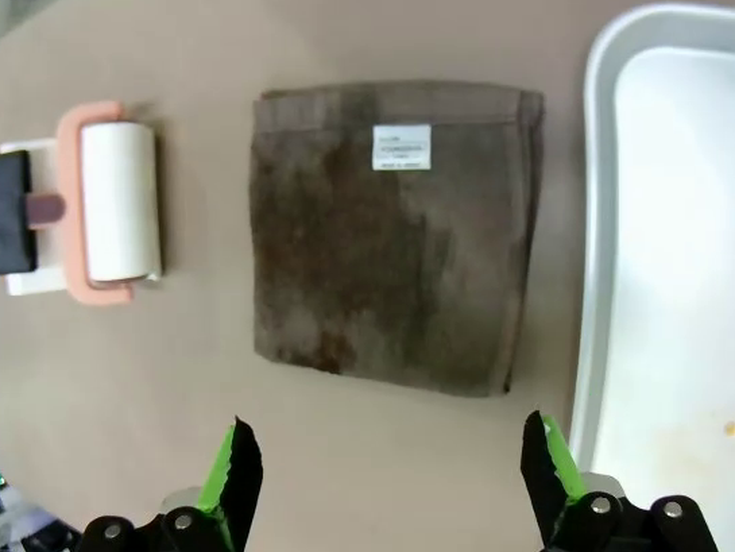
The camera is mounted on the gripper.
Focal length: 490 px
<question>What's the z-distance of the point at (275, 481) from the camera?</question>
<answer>335 millimeters</answer>
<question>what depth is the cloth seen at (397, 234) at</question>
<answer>260 millimeters</answer>
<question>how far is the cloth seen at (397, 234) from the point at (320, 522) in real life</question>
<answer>218 millimeters</answer>
